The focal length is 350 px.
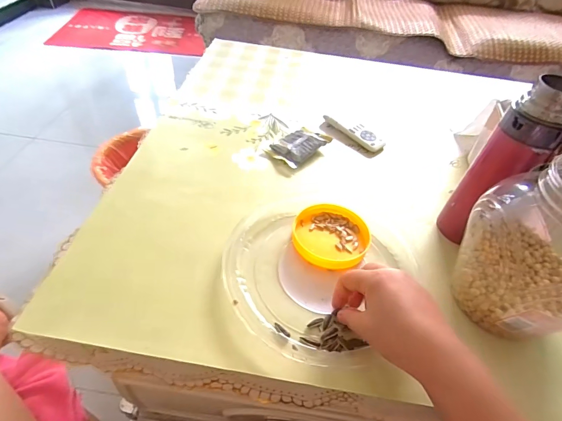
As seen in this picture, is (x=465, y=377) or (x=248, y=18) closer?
(x=465, y=377)

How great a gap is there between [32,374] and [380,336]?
502 millimetres

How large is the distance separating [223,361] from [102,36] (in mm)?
2350

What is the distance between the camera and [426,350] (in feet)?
0.904

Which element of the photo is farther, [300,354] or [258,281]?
[258,281]

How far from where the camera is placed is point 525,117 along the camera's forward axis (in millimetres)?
355

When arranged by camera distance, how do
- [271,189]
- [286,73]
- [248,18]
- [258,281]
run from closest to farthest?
[258,281]
[271,189]
[286,73]
[248,18]

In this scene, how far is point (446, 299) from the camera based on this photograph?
0.411 meters

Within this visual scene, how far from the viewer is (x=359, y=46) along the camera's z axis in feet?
4.020

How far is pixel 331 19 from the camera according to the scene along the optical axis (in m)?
1.214

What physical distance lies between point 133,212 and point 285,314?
24.0 centimetres

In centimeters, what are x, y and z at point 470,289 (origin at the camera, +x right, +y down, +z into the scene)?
(20.4, 8.6, 37.4)

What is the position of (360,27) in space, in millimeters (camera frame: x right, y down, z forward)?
(275, -637, 1201)

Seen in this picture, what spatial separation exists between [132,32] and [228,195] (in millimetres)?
2228

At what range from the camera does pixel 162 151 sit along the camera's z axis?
21.83 inches

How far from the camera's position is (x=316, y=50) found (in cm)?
125.1

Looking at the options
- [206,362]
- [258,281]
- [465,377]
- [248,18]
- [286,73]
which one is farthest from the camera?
[248,18]

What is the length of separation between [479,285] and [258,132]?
417 millimetres

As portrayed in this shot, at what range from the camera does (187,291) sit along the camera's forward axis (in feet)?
1.276

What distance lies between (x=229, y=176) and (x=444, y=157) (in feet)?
1.253

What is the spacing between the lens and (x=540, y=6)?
1.536m

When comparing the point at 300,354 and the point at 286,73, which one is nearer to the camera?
the point at 300,354

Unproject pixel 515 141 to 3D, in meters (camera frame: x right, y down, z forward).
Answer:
(0.250, -0.074, 0.370)
